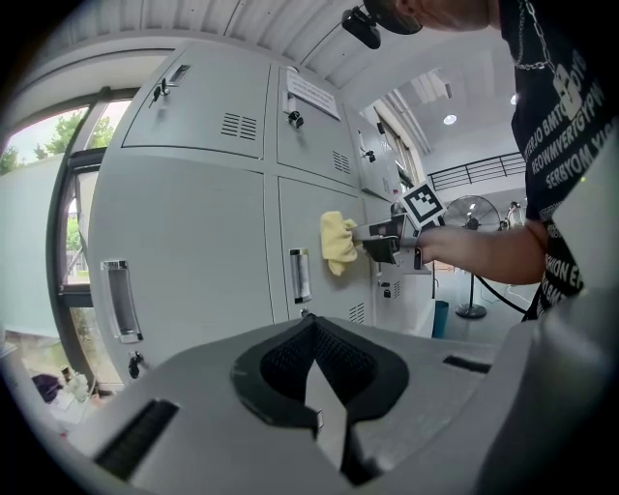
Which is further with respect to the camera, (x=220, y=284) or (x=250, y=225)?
(x=250, y=225)

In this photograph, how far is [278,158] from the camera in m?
0.28

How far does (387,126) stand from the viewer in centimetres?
339.9

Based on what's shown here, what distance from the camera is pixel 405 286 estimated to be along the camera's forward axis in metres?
0.62

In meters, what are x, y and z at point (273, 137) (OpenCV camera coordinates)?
(-0.080, -0.236, 0.271)

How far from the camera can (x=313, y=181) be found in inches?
12.92

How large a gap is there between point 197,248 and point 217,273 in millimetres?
45

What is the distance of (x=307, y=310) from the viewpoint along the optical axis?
0.29 metres

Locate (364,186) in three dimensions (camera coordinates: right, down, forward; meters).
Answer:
(0.179, -0.201, 0.451)

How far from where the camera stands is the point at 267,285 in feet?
0.80

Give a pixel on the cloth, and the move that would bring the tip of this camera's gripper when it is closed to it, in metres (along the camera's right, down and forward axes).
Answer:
(338, 243), offset (0.044, -0.059, 0.158)

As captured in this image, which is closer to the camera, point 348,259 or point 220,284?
point 220,284

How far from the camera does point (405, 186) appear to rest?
124.77 inches

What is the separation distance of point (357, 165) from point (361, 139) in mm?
152

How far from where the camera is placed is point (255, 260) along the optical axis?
0.23 meters

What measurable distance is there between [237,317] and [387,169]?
2.648 ft

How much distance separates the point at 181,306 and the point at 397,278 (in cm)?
68.1

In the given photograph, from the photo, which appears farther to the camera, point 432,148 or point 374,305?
point 432,148
